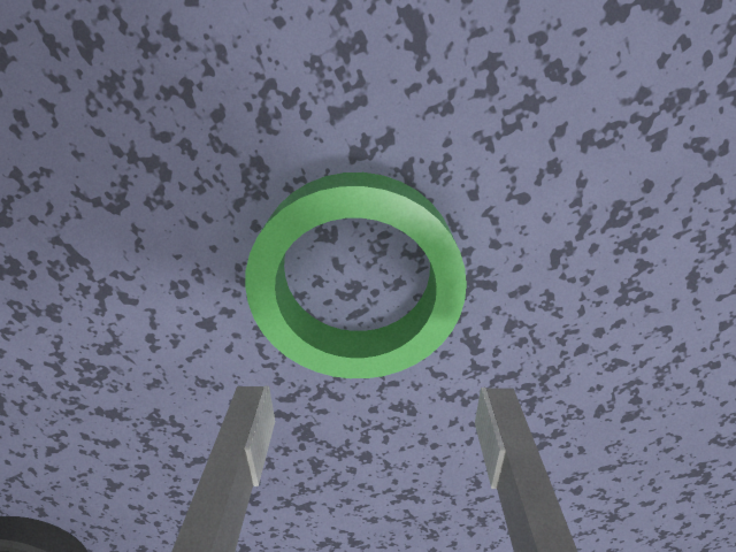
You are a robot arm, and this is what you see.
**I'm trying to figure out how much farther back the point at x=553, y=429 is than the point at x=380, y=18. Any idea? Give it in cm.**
Estimated 10.6 centimetres.

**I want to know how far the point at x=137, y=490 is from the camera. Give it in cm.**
Roughly 30.1 centimetres from the viewpoint.

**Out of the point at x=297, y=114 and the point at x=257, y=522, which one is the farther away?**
The point at x=257, y=522 sits farther back.

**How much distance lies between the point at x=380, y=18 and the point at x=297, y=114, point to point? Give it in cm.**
Just about 5.0 centimetres.

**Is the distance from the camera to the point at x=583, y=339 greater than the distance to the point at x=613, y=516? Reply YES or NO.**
NO.

